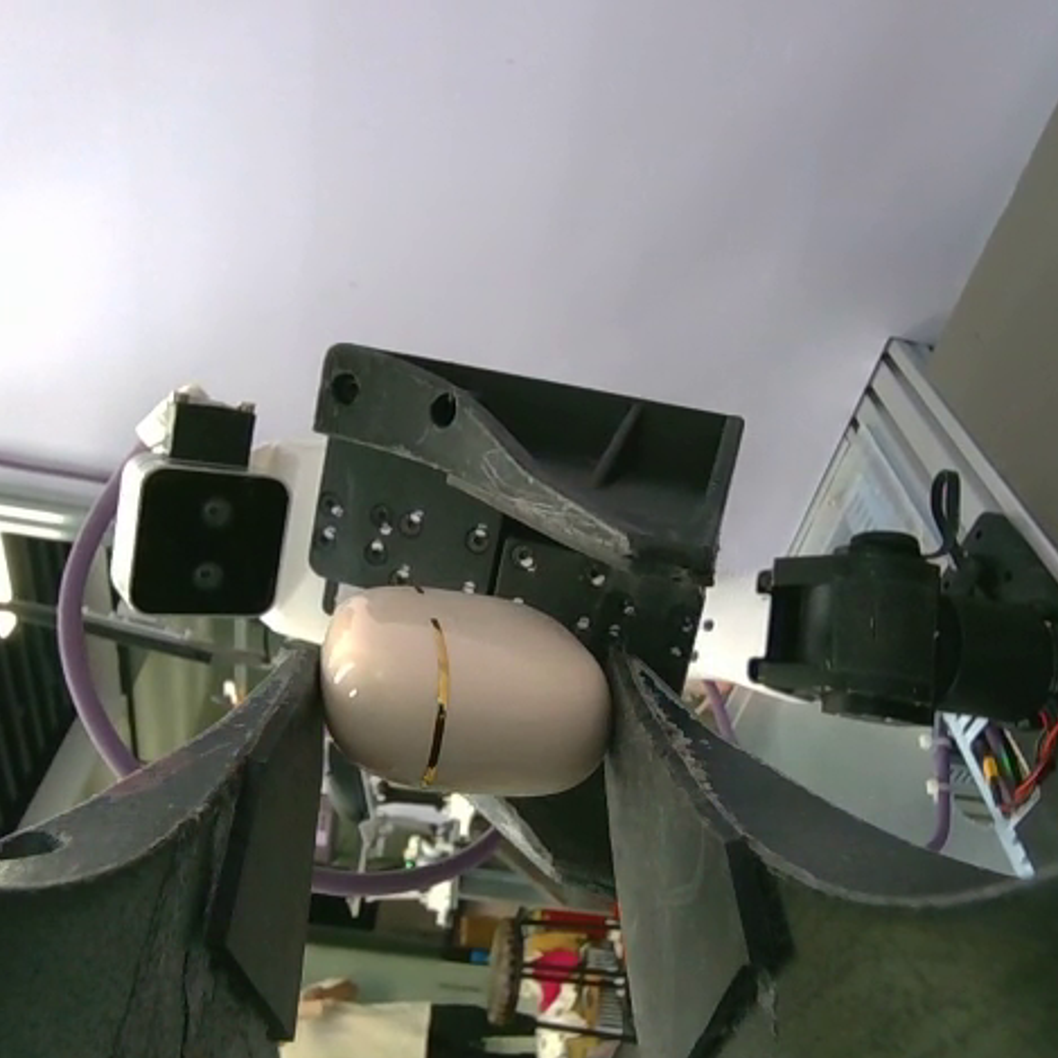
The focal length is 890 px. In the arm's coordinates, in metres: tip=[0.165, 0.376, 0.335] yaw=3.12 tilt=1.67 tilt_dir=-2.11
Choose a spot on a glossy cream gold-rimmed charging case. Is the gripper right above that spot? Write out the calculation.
Glossy cream gold-rimmed charging case: pixel (468, 693)
Going straight down, the gripper lands: right of the image
Offset right in the image ≈ 0.005 m (as if seen from straight overhead; perspective puts the point's pixel left of the landing spot)
Offset up in the image ≈ -0.019 m
Image right, in the arm's axes = (cos(yaw), sin(yaw)) = (cos(3.12), sin(3.12)) = (-1.000, 0.022)
Image up, in the arm's axes = (-sin(yaw), cos(yaw)) = (-0.022, -1.000)
Move = offset right × image right + offset up × image up = 0.005 × (-1.000, 0.022) + (-0.019) × (-0.022, -1.000) = (-0.005, 0.019) m
New position = tip + move = (0.165, 0.376) + (-0.005, 0.019) = (0.160, 0.395) m
Distance to move = √((-0.005)² + 0.019²) = 0.01965 m
Lined up (within 0.02 m)? 0.01965 < 0.02, so yes
